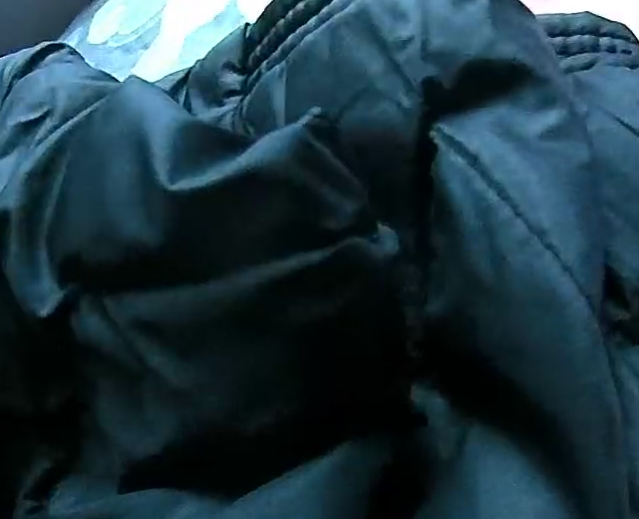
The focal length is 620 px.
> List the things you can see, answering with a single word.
Clothing
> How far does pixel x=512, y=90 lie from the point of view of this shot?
0.084 m.
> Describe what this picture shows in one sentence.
A close-up of a dark, slightly shiny, wrinkled garment with seams and a gathered edge, with a pale patterned surface partly visible behind it at the top.
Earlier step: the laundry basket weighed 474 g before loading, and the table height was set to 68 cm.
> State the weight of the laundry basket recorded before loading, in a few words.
474 g
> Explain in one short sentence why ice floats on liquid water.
Ice floats because it is less dense than liquid water.
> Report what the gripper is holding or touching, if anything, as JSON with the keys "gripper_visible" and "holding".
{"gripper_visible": false, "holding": null}
